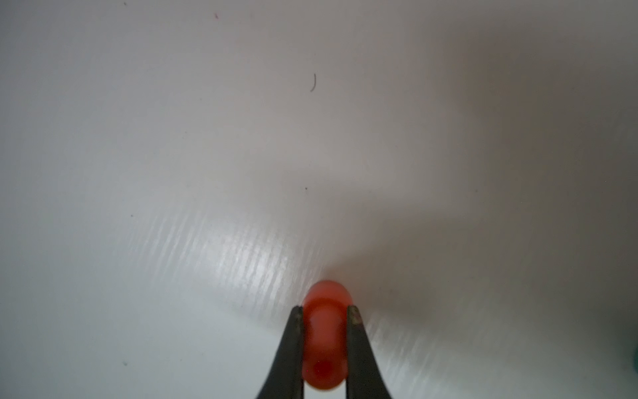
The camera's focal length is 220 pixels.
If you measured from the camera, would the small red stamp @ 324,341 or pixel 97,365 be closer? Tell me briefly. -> Closer: the small red stamp @ 324,341
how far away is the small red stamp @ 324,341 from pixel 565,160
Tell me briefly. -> 128 mm
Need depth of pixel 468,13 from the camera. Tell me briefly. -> Depth: 98 mm.
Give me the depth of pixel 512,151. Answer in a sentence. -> It's roughly 102 mm from the lens.
